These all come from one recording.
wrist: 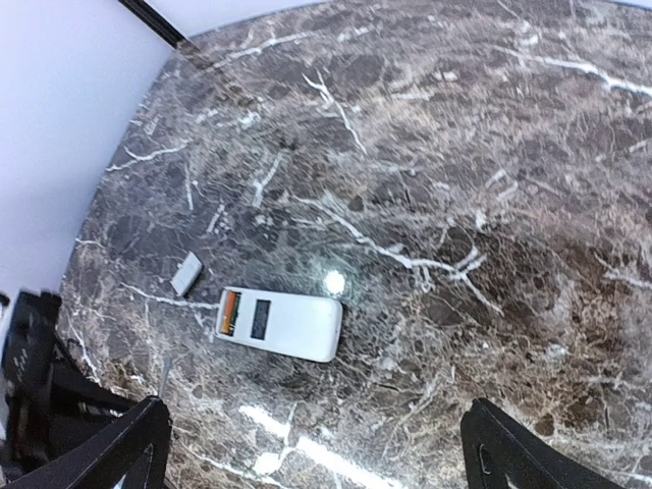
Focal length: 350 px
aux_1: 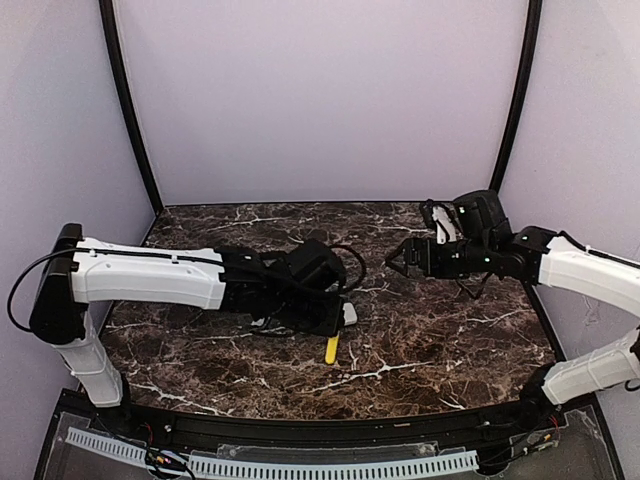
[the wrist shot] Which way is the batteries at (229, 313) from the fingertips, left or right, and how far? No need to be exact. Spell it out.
left nine centimetres

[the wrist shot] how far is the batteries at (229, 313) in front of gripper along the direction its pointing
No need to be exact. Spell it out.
twenty-one centimetres

